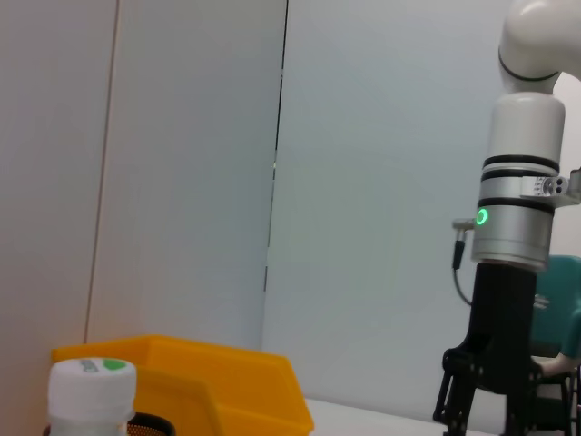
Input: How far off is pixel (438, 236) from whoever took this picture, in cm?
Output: Around 82.6 cm.
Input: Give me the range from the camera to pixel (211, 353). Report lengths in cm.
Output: The depth is 59.4 cm.
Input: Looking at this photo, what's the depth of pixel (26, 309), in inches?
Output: Roughly 19.7 in from the viewpoint.
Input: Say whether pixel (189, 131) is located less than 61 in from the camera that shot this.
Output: Yep.
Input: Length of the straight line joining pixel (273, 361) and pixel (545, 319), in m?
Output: 1.358 m or so.
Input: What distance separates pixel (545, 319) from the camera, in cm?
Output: Approximately 165.7 cm.
